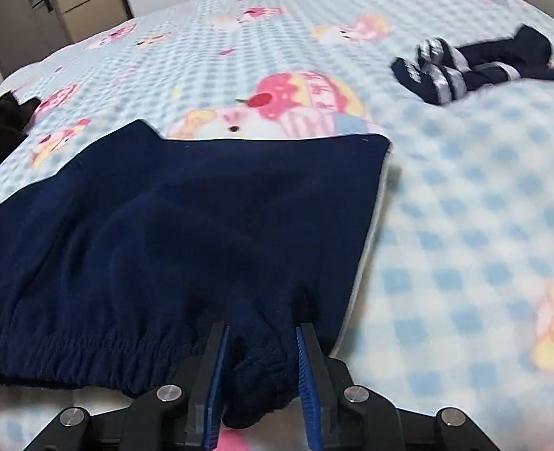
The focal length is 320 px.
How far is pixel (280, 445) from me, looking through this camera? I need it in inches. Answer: I'd estimate 4.7 inches.
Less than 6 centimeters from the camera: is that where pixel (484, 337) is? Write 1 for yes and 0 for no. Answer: 0
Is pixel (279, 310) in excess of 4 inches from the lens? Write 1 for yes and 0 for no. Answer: 1
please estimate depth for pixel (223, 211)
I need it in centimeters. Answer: About 18.4 centimeters from the camera.
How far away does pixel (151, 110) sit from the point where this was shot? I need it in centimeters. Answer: 38.7 centimeters, roughly.
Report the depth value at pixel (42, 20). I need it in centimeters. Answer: That's 172.6 centimeters.
